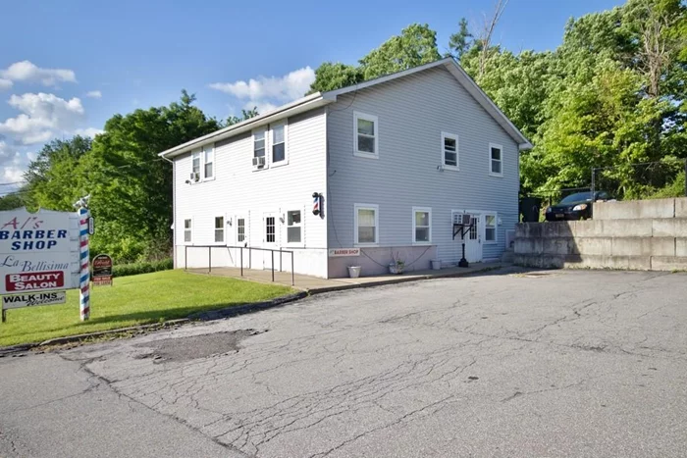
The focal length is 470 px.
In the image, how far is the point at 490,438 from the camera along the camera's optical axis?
3689 millimetres

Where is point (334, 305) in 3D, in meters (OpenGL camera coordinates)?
(-0.22, -1.77, -10.82)

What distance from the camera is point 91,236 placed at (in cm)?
3662

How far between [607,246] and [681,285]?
5137mm

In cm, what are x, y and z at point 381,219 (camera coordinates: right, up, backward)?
(138, 36, -1703)

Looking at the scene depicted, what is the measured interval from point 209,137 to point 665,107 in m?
22.6

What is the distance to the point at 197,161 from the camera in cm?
2372

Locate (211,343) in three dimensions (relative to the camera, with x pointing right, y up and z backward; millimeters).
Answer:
(-2107, -1833, -7457)

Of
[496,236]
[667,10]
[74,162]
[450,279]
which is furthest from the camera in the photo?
[74,162]

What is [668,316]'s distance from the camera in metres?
8.02

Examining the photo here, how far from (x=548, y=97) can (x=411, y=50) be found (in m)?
20.2

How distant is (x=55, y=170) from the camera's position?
52.5 meters

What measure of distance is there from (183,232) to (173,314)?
16.3 meters

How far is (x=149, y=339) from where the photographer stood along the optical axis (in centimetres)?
796

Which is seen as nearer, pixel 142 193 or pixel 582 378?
pixel 582 378

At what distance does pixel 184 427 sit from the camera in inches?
166

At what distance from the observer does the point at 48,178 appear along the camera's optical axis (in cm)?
5984

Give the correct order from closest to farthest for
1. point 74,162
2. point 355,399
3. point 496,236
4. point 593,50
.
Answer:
point 355,399 → point 496,236 → point 593,50 → point 74,162

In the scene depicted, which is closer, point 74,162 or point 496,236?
point 496,236

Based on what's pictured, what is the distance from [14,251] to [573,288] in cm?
1255

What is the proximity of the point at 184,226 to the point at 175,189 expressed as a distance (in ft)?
8.00

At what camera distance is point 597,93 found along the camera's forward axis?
24453mm
